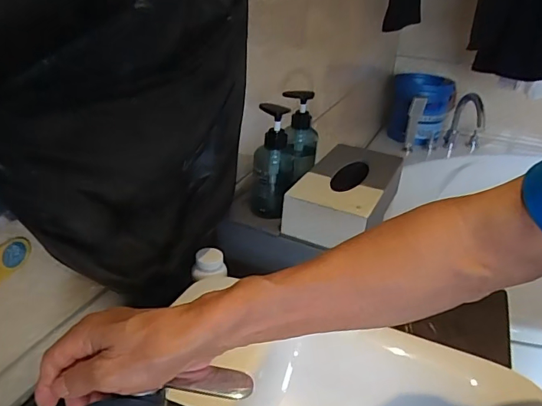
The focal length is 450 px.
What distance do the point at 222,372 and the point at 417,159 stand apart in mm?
1620

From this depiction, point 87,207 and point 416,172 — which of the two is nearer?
point 87,207

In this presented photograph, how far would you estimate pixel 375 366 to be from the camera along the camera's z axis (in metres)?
0.541

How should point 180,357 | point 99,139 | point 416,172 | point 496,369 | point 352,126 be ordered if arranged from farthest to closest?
point 352,126 > point 416,172 > point 496,369 > point 99,139 > point 180,357

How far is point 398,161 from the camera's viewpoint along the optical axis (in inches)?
29.18

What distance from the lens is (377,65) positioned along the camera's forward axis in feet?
6.547

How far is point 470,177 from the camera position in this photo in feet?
5.767

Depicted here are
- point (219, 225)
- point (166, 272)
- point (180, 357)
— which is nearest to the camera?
point (180, 357)

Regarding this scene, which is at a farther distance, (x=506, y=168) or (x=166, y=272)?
(x=506, y=168)

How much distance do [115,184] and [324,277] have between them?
20.2 centimetres

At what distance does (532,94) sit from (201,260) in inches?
50.38

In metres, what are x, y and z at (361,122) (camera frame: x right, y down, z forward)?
(0.422, -0.373, 2.080)

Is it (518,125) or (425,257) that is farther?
(518,125)

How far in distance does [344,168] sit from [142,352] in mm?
514

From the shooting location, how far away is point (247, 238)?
2.263 feet

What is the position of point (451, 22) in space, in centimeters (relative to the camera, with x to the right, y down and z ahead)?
(76.8, -76.8, 190.9)

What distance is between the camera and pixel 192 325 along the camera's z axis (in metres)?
0.308

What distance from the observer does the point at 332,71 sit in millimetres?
1974

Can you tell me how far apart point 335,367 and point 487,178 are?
4.805ft

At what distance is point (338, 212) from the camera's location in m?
0.601

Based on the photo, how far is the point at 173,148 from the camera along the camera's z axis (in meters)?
0.461

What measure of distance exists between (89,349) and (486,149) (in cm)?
192.7

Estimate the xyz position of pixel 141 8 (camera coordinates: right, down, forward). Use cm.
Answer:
(-10.1, -15.2, 34.7)
